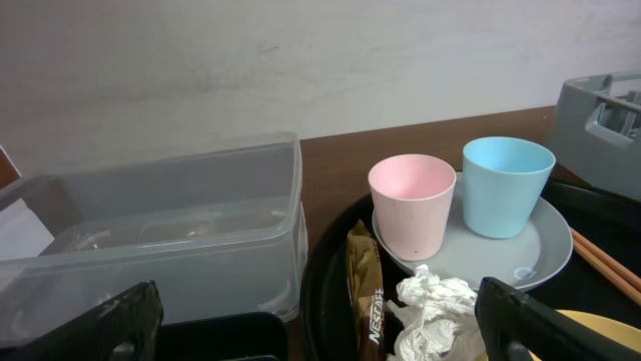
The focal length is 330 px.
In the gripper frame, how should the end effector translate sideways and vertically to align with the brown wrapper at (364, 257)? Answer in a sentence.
The sideways and vertical offset from the gripper's axis to the brown wrapper at (364, 257) is 0.039m right and 0.122m down.

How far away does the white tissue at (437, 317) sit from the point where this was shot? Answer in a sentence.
In this image, the depth of the white tissue at (437, 317) is roughly 0.225m.

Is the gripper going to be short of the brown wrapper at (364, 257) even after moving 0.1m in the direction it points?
yes

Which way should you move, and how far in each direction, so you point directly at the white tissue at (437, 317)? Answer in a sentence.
The end effector points straight at the white tissue at (437, 317) after shifting 0.080m right and 0.111m down.

